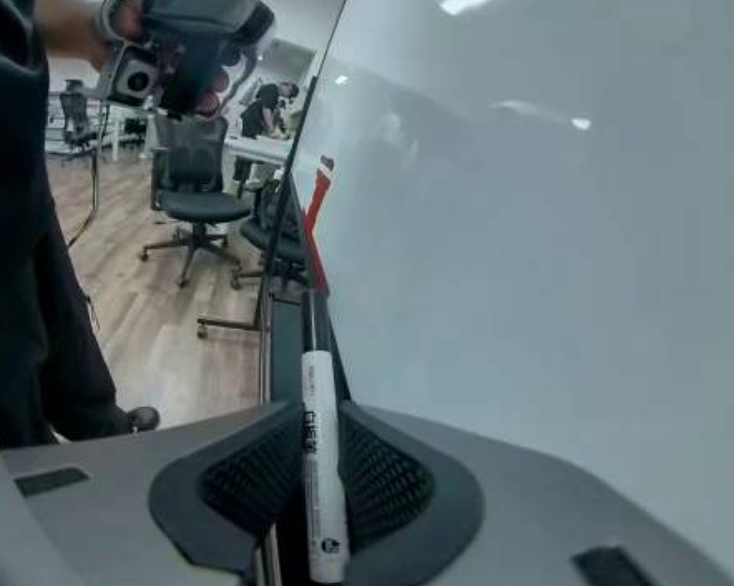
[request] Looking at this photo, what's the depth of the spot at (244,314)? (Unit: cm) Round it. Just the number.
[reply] 123
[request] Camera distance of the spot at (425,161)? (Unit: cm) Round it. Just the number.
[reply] 13
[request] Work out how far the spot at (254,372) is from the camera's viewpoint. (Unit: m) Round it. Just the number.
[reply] 0.99
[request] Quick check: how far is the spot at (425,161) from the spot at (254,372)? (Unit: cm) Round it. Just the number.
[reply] 108
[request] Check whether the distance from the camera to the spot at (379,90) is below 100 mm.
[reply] Nope.
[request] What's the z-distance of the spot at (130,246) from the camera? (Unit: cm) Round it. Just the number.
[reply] 124
